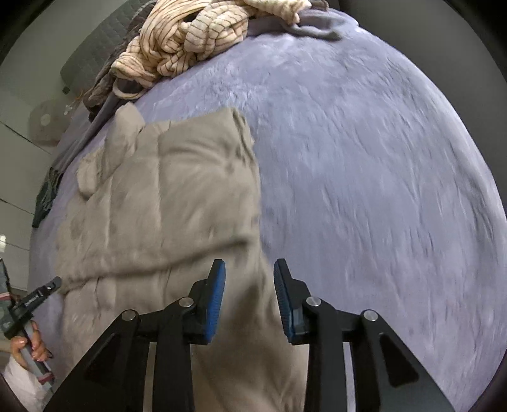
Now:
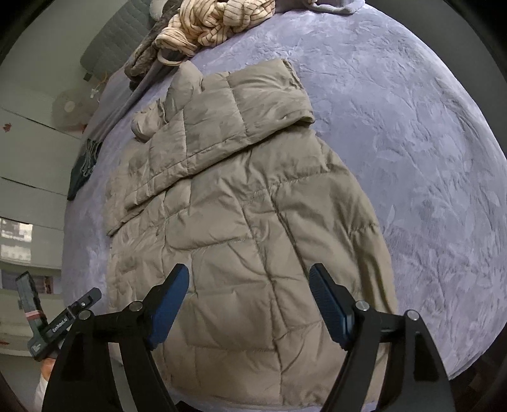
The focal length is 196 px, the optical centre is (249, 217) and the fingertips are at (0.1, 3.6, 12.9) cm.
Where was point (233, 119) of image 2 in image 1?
[150, 219]
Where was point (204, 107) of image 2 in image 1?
[126, 185]
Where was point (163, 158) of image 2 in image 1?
[91, 242]
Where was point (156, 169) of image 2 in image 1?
[86, 251]
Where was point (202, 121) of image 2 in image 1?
[121, 209]
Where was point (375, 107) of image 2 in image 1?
[360, 200]
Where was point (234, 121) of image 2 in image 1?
[151, 222]
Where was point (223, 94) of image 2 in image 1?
[148, 169]
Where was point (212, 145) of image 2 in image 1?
[129, 248]
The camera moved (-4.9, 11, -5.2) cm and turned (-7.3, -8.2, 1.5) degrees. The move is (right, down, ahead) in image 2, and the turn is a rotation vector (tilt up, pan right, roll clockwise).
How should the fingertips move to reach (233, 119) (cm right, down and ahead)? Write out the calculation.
Same point in image 1: (150, 219)
Lens distortion: too large to triangulate
Depth ≈ 23.4 cm
Right of the camera ≈ -2.0 cm
Down from the camera ≈ -12.9 cm
Offset = (right, down, depth) − fingertips = (-2.0, -12.9, 23.4) − (0.1, 3.6, 12.9) = (-2.1, -16.5, 10.5) cm
Would the fingertips close on that exact spot? no
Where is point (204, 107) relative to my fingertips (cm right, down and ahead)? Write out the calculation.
Same point in image 1: (126, 185)
Lens distortion: too large to triangulate
Depth ≈ 26.8 cm
Right of the camera ≈ -7.1 cm
Down from the camera ≈ -17.5 cm
Offset = (right, down, depth) − fingertips = (-7.1, -17.5, 26.8) − (0.1, 3.6, 12.9) = (-7.2, -21.1, 13.9) cm
Would the fingertips close on that exact spot? no
